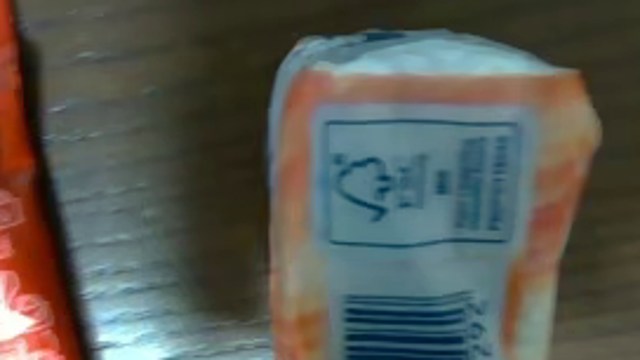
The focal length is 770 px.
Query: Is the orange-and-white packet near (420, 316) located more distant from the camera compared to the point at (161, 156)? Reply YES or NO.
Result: NO
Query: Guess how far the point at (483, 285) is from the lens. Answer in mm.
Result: 70 millimeters
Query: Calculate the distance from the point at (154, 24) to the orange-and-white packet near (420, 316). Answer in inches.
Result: 2.5 inches
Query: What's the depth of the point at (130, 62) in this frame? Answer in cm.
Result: 11.2 centimeters
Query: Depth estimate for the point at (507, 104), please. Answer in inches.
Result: 2.7 inches
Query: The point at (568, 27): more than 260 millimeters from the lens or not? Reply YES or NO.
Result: NO
